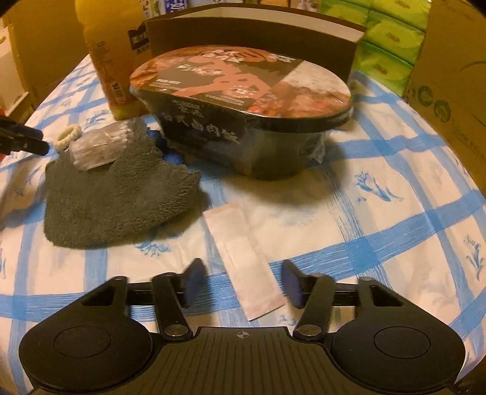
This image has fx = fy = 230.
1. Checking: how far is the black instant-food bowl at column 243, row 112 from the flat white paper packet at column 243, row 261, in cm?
I get 10.3 cm.
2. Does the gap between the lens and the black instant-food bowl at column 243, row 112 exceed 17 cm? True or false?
False
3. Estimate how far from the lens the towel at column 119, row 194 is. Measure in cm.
Its depth is about 17.3 cm.
